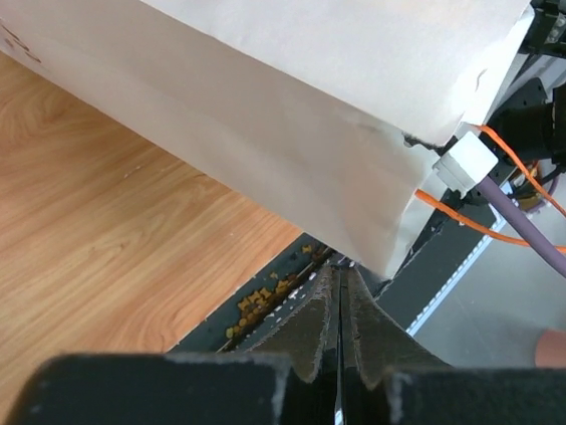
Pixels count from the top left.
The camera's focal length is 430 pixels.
Roughly how much farther back than the spot at 86,392 is the spot at 536,216? Round it.

The gap is 50 cm.

Depth of the spot at 520,191 from the viewer? Round it.

About 52 cm.

Tell me how far into the scene the spot at 170,187 sits, measured from the camera. Round it.

Somewhere near 33 cm.

Report the depth value at the spot at 550,376. Round it.

3 cm, roughly.

Length of the straight line joining the spot at 536,216 and the spot at 126,364? Round it.

Just about 60 cm.

